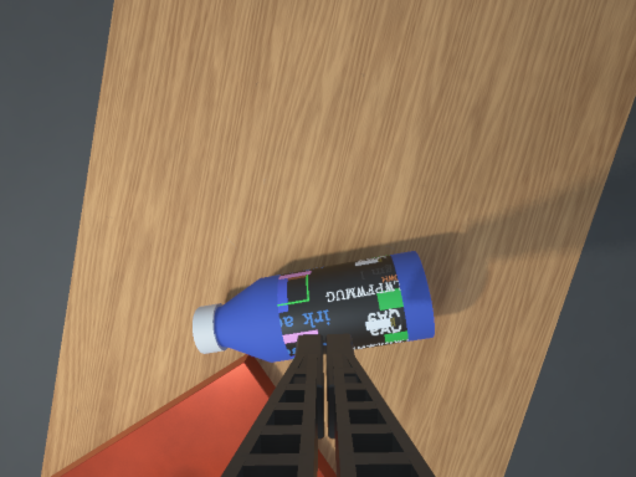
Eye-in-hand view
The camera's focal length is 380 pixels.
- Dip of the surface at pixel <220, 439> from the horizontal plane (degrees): 0 degrees
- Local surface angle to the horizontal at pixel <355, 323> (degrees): 6 degrees
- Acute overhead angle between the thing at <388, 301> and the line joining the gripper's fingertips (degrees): 10 degrees
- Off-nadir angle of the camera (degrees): 8 degrees
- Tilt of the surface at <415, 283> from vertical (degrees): 60 degrees
